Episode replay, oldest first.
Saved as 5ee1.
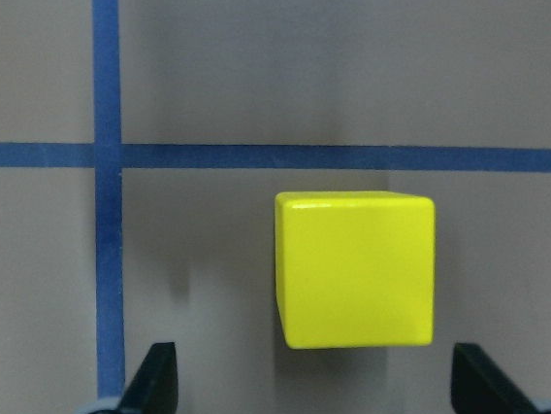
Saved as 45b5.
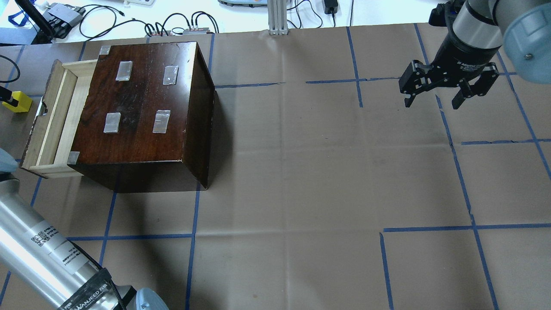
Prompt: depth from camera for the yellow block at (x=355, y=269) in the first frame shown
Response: About 15.5 cm.

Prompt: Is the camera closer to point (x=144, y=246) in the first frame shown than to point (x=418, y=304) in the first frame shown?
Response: No.

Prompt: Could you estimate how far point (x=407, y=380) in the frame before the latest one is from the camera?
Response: About 21.4 cm.

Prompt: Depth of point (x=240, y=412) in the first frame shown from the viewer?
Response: About 21.1 cm.

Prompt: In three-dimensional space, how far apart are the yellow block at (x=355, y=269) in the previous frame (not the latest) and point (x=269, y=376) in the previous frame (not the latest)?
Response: About 8.5 cm.

